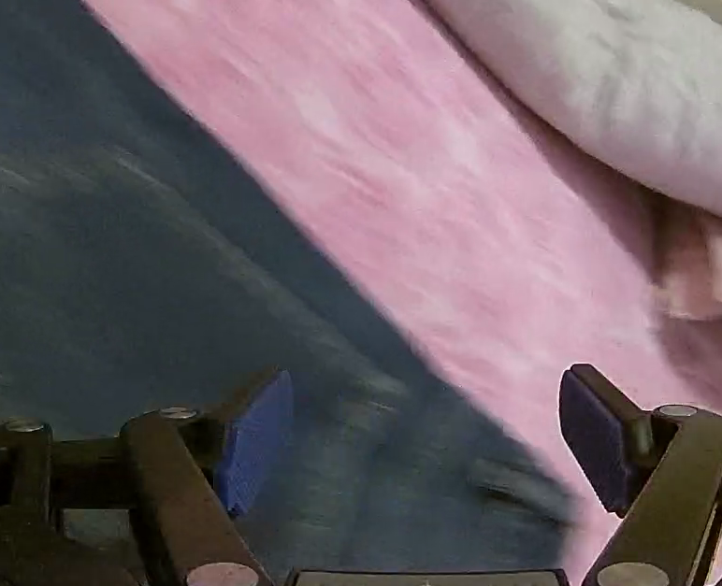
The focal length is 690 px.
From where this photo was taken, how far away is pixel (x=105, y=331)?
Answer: 26.4 centimetres
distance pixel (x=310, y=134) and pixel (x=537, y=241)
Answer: 25.7 centimetres
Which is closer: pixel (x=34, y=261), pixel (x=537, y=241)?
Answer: pixel (x=34, y=261)
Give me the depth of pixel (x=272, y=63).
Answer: 47.5 centimetres
